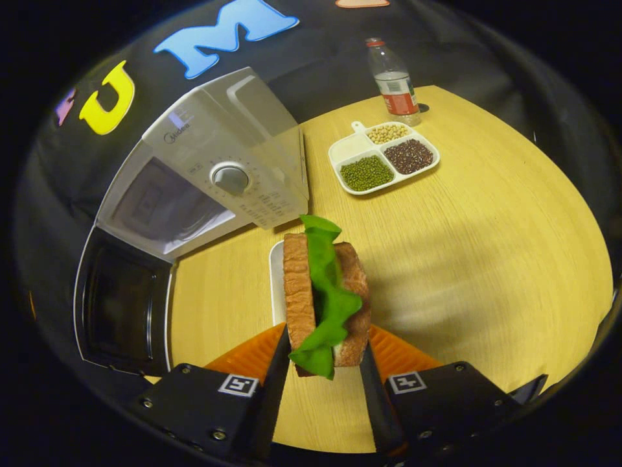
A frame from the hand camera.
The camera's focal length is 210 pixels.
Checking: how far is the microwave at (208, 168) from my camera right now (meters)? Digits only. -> 0.196
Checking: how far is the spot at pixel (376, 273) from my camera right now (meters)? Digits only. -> 0.225
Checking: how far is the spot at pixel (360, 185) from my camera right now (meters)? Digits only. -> 0.284
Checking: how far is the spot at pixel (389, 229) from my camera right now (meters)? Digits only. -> 0.243
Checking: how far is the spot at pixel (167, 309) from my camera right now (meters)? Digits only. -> 0.387
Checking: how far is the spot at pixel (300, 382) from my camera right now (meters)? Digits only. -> 0.197
